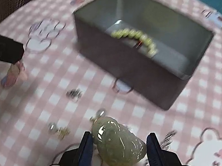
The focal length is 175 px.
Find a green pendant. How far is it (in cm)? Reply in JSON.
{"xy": [118, 148], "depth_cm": 11.3}
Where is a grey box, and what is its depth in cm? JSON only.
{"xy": [175, 43], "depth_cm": 22.6}
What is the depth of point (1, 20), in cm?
58.5
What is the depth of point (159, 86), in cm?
16.6
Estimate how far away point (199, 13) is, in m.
0.30
